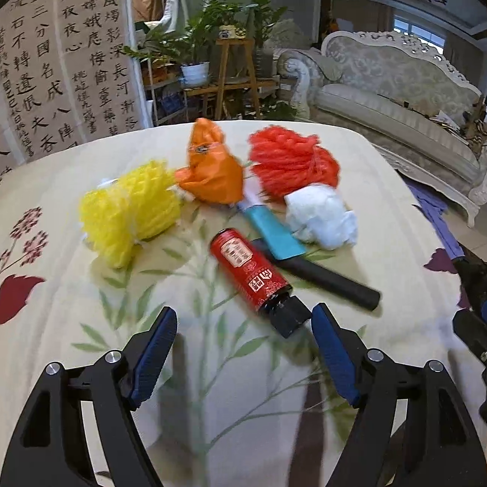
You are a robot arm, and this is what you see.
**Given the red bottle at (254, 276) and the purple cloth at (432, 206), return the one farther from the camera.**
the purple cloth

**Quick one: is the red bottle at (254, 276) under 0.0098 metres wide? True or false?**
false

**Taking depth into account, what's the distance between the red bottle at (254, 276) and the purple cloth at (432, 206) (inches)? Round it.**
64 inches

